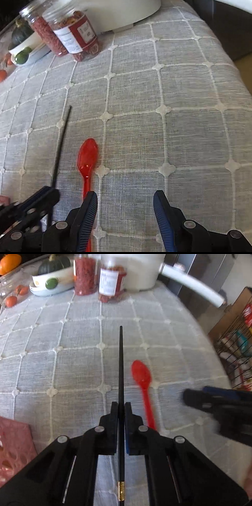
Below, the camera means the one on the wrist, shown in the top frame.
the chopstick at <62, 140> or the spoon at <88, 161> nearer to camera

spoon

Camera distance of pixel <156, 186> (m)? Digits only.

0.149

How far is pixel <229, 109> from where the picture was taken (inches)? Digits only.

6.3

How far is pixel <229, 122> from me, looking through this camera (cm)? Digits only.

15.4

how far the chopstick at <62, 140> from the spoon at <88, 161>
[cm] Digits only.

5.9

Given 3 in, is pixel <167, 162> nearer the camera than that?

no

